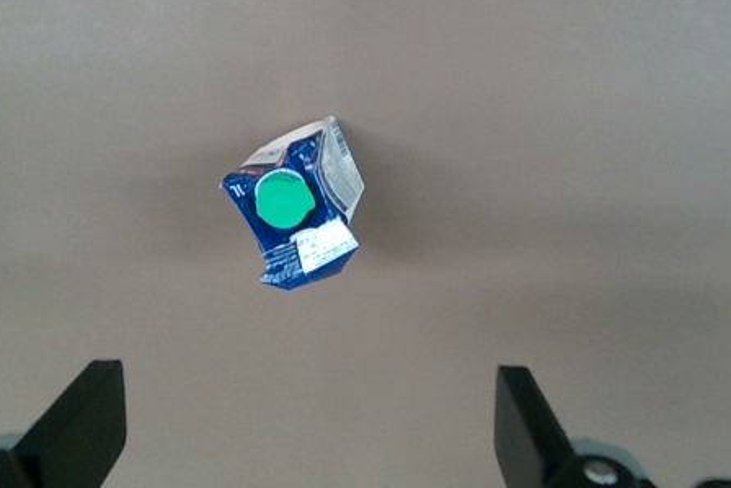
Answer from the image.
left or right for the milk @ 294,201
left
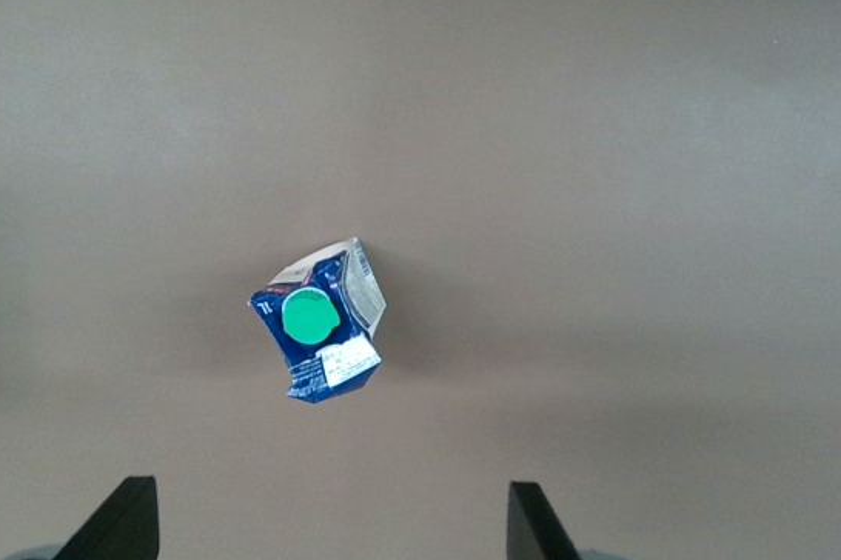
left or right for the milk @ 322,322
left
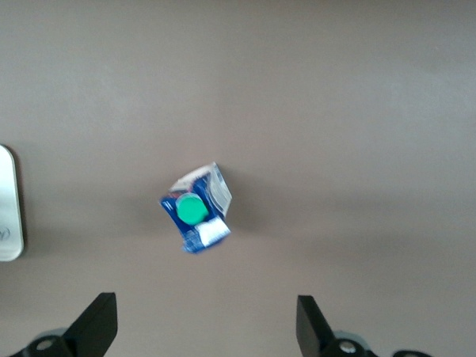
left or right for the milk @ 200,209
left
